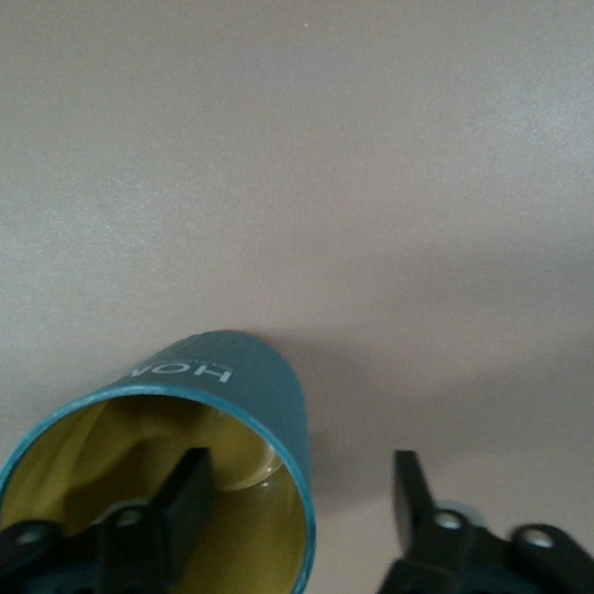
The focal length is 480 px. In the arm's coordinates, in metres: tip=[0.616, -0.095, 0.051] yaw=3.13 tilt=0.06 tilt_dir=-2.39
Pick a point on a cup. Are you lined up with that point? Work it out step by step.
Cup: at (227, 383)
Going straight down, the gripper lands at: (305, 473)
Offset right in the picture ~ -0.021 m
Offset up in the picture ~ 0.038 m
Picture right, in the arm's axes = (cos(yaw), sin(yaw)) = (cos(3.13), sin(3.13)) = (-1.000, 0.012)
Picture up, in the arm's axes = (-sin(yaw), cos(yaw)) = (-0.012, -1.000)
Move = offset right * picture right + offset up * picture up = -0.021 * (-1.000, 0.012) + 0.038 * (-0.012, -1.000) = (0.021, -0.038) m
Target = tip + move = (0.616, -0.095) + (0.021, -0.038) = (0.637, -0.133) m
Distance to move = sqrt(0.021**2 + (-0.038)**2) = 0.043 m
Lined up (within 0.02 m)? 0.043 >= 0.02, so no
